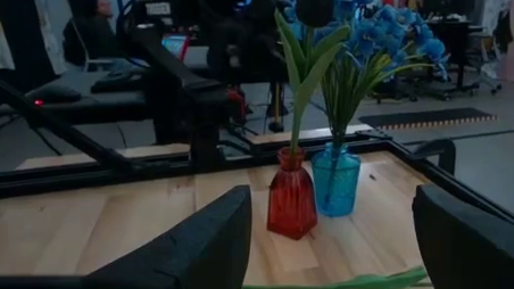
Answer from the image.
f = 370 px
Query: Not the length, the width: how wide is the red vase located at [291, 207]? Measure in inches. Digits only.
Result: 2.2
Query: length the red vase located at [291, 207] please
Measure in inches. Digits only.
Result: 4.4
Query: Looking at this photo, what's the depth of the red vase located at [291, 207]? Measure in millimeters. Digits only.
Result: 468
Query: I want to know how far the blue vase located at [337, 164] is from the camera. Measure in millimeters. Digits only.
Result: 509
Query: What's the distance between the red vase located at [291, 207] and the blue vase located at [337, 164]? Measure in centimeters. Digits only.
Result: 9.0
